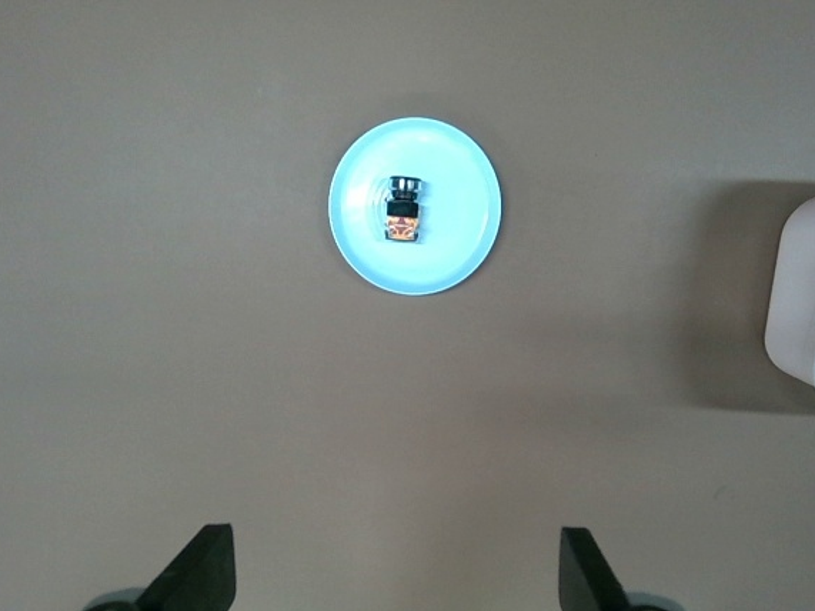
* **the switch distance from viewpoint:** 58.0 cm
* **the plate width, estimated:** 18.7 cm
* **the plate depth estimate:** 60.6 cm
